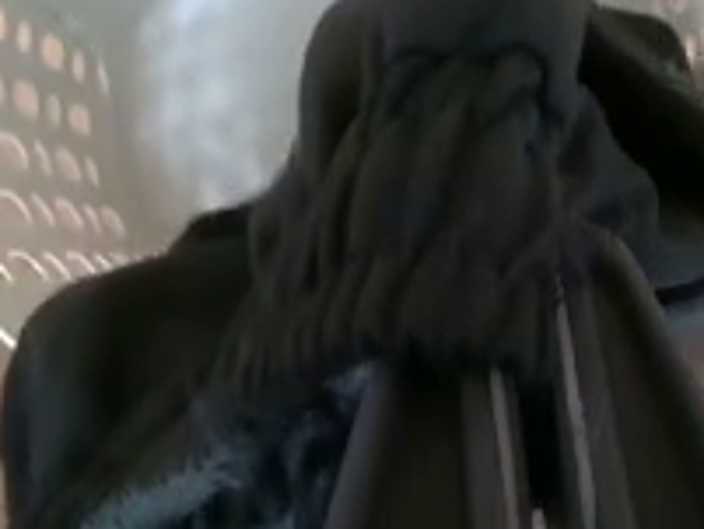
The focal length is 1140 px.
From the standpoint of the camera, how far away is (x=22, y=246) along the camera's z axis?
491 mm

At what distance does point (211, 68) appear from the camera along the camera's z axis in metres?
0.730

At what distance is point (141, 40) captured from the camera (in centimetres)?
72.2

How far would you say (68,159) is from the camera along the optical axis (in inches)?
24.57

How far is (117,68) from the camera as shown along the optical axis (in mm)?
707

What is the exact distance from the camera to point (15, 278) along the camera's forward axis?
46.5cm
